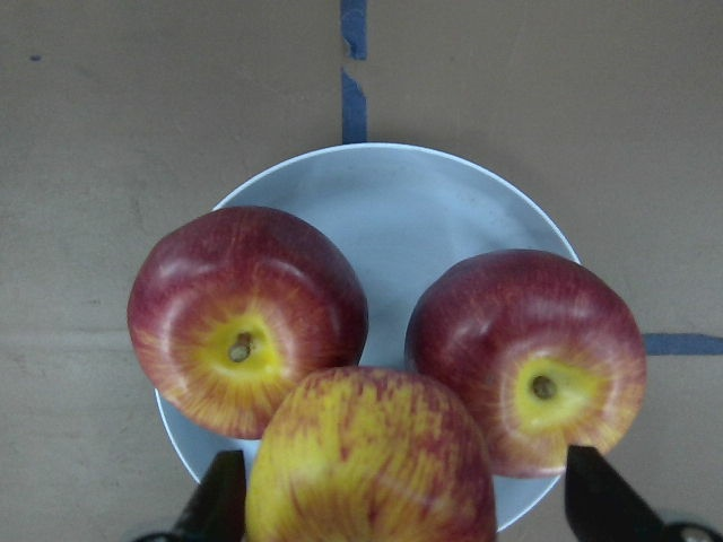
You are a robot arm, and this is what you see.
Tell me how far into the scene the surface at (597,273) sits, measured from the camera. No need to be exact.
Seen from the camera, the surface at (597,273) lies at a depth of 23 centimetres.
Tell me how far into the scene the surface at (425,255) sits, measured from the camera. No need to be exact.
Seen from the camera, the surface at (425,255) lies at a depth of 22 centimetres.
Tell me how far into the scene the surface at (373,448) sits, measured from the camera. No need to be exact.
Seen from the camera, the surface at (373,448) lies at a depth of 11 centimetres.
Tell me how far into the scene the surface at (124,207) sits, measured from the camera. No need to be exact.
Seen from the camera, the surface at (124,207) lies at a depth of 22 centimetres.
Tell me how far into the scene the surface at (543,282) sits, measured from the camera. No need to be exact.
Seen from the camera, the surface at (543,282) lies at a depth of 16 centimetres.
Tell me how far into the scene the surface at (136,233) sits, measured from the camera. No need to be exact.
Seen from the camera, the surface at (136,233) lies at a depth of 22 centimetres.
